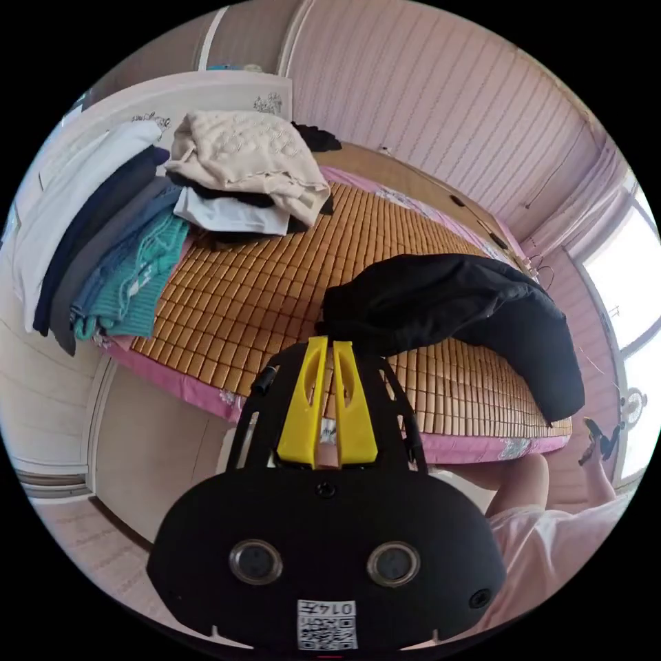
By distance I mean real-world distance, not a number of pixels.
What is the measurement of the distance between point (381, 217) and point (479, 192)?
71.54 inches

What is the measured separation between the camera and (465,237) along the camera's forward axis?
84.1 cm

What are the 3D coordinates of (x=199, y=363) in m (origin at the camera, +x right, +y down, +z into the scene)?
(-0.251, 0.049, 0.314)

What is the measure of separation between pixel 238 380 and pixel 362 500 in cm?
33.2

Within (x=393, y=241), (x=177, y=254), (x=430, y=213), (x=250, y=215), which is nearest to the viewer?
(x=177, y=254)

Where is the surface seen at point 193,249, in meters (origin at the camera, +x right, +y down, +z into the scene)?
(-0.378, -0.239, 0.416)

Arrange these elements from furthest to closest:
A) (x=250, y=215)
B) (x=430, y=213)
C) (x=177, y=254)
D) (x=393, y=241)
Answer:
(x=430, y=213), (x=393, y=241), (x=250, y=215), (x=177, y=254)

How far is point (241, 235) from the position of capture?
42.8cm

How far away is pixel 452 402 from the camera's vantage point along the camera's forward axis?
0.402 meters

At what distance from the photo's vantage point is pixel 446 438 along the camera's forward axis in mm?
366

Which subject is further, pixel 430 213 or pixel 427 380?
pixel 430 213

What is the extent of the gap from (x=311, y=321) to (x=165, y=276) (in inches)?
12.48

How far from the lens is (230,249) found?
0.439m

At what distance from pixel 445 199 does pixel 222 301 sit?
1596 millimetres

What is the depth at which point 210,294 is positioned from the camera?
0.376m

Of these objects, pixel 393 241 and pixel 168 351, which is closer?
pixel 168 351

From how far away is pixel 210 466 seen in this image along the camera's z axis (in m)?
0.674

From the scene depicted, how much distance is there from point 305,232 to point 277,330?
0.333m

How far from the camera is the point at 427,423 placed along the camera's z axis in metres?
0.367

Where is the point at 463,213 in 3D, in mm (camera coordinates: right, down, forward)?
(963, -907, 1055)

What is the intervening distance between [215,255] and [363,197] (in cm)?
66.6

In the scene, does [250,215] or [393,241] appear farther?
[393,241]

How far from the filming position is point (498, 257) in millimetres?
892
